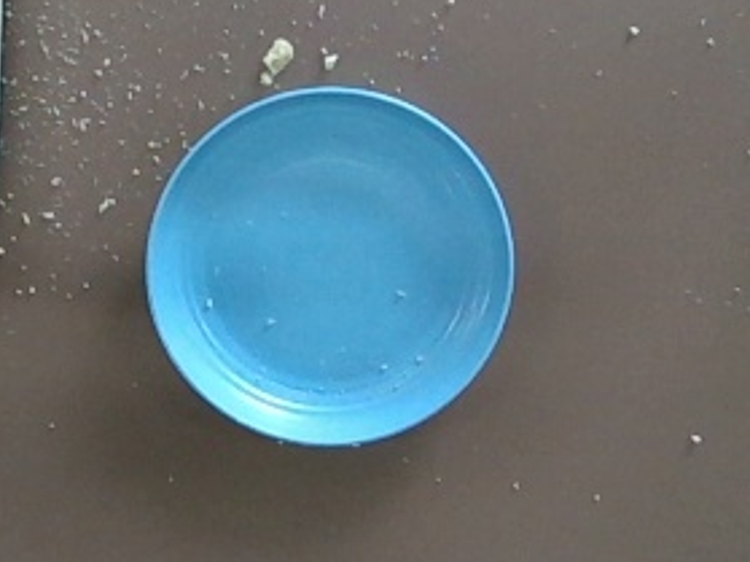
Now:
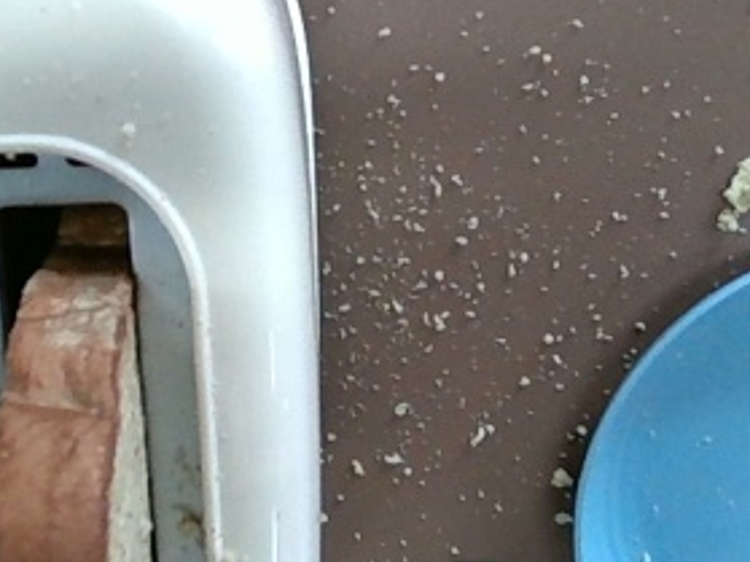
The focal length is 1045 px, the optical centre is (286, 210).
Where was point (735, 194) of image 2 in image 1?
[269, 61]
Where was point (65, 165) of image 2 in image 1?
out of view
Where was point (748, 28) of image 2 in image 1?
out of view
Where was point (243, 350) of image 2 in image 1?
out of view
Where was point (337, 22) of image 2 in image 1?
out of view
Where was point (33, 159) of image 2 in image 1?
out of view
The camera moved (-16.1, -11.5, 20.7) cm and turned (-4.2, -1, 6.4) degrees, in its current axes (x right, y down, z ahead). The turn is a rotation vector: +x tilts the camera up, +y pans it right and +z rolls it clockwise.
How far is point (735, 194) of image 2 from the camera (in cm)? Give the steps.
Match in image 1: (269, 61)
Lens distortion: small
Corrected for the turn = (269, 61) rotated by (4.2, 1, -6.4) degrees = (266, -16)
Disparity in x = 266 - 735 = -469 px
Pixels from centre = 266 - 286 = -20 px
Depth = (focal length * move right - pixels from centre * move ahead) / disparity = (1045 * (-16.1) - (-20) * 20.7) / (-469) = (-16824.5 - (-414)) / (-469) = -16410.5 / (-469) = 35.0 cm
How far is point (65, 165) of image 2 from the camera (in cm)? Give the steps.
Match in image 1: out of view, so can't triangulate
Estimated depth ≈ 18.7 cm
